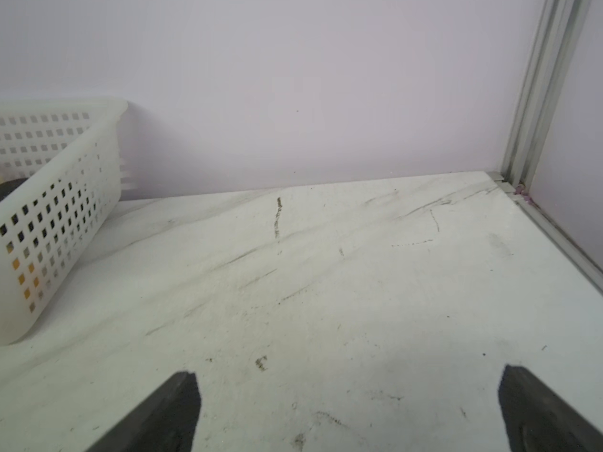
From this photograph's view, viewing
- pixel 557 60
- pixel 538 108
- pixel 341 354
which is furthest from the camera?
pixel 538 108

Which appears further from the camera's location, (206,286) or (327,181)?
(327,181)

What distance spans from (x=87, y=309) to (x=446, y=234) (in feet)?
1.076

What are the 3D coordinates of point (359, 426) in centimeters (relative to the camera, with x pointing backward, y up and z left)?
(-20.1, -11.3, -3.7)

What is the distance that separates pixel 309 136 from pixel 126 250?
22.7cm

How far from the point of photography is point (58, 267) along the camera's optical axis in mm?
308

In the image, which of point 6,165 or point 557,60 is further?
point 6,165

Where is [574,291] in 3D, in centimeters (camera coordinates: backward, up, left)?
(-24.7, -5.3, -23.3)

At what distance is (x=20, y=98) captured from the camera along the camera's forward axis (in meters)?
0.384

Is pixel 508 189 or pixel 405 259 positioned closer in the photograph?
pixel 405 259

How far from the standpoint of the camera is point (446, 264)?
286 mm

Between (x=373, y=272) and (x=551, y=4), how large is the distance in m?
0.334

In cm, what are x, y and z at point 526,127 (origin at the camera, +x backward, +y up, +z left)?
(-36.7, 11.7, -28.7)

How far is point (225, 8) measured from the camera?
0.326 metres

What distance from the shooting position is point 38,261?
0.279 m

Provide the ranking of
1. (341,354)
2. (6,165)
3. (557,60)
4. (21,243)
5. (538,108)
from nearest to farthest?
(341,354)
(21,243)
(557,60)
(538,108)
(6,165)

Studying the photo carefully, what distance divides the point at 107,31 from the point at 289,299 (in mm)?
310

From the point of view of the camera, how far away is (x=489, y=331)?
233 millimetres

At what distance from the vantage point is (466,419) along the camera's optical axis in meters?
0.193

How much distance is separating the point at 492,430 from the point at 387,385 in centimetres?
6.5

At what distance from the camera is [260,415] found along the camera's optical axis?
21.4 centimetres

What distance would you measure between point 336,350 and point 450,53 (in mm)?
327

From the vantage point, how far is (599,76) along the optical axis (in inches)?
10.80
